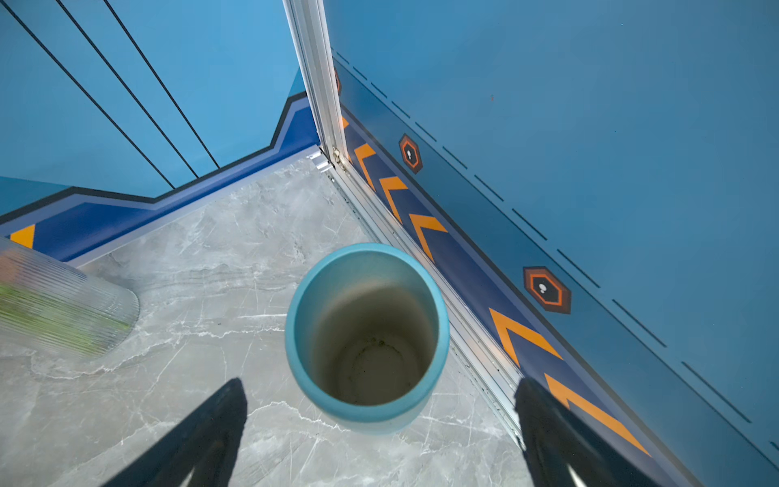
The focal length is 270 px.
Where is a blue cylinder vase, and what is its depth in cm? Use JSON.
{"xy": [361, 382], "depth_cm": 29.9}
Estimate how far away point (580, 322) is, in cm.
22.0
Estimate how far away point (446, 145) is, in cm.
26.4
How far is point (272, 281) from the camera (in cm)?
36.6
